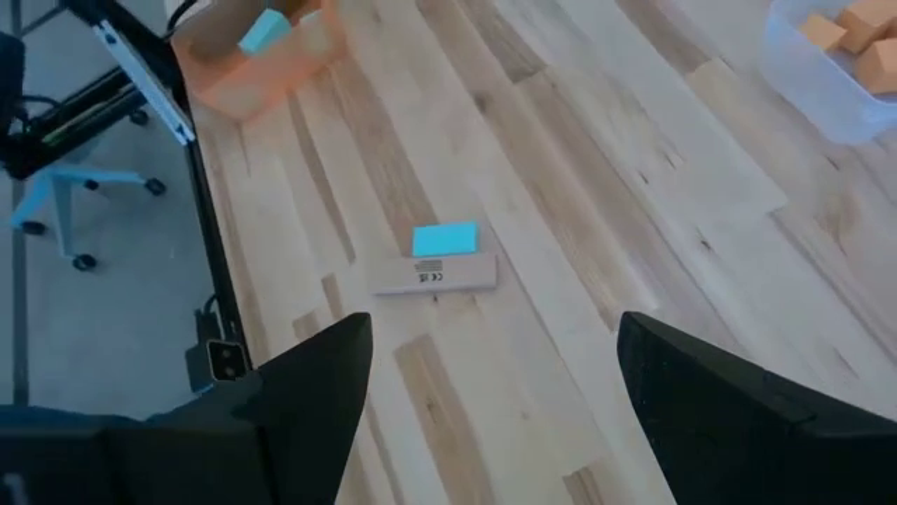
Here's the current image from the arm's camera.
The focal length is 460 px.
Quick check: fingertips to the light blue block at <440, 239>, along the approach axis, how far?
Around 31.0cm to go.

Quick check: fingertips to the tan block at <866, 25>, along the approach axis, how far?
Around 30.3cm to go.

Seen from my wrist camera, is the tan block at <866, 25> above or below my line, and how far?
A correction of 10.0cm up.

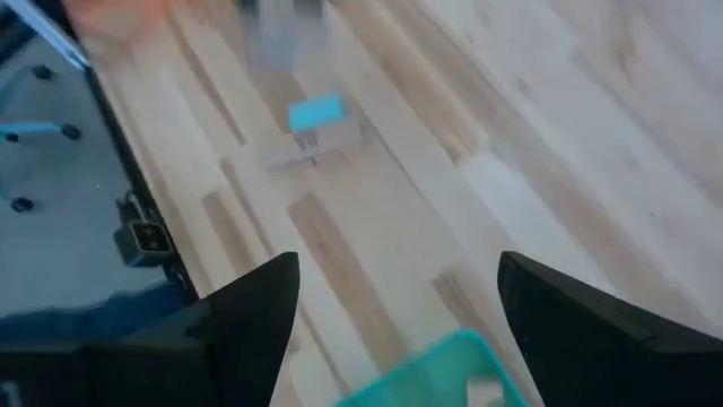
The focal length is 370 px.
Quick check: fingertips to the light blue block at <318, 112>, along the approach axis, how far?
Around 32.7cm to go.

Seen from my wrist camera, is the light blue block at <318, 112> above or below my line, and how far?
A correction of 0.9cm up.

